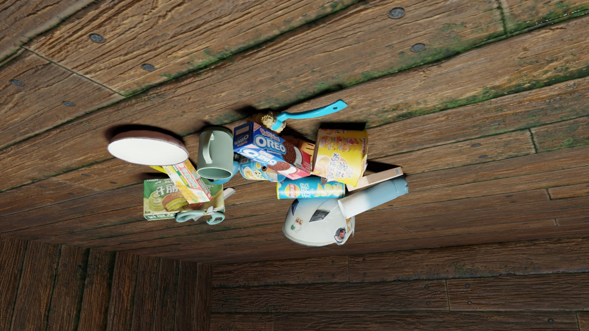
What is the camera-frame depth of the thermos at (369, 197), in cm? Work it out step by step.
Edge pixels: (340, 209), (407, 181)
Actual size across the line of sight ≈ 22.2 cm
Size in the image = √((407 - 340)² + (209 - 181)²) = 73 px
Focal length ≈ 420 px
Depth = focal length × actual size / size in the image = 420 × 22.2 / 73 = 127.7 cm
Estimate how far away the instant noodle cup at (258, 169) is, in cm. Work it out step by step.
Edge pixels: (239, 160), (283, 180)
Actual size across the line of sight ≈ 12.6 cm
Size in the image = √((283 - 239)² + (180 - 160)²) = 48 px
Depth = focal length × actual size / size in the image = 420 × 12.6 / 48 = 110.2 cm
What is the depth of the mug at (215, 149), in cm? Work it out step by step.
Edge pixels: (215, 126), (215, 179)
Actual size across the line of sight ≈ 12.3 cm
Size in the image = 179 - 126 = 53 px
Depth = focal length × actual size / size in the image = 420 × 12.3 / 53 = 97.5 cm
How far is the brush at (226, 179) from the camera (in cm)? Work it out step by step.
Edge pixels: (211, 183), (241, 156)
Actual size across the line of sight ≈ 11.1 cm
Size in the image = √((241 - 211)² + (183 - 156)²) = 40 px
Depth = focal length × actual size / size in the image = 420 × 11.1 / 40 = 116.5 cm
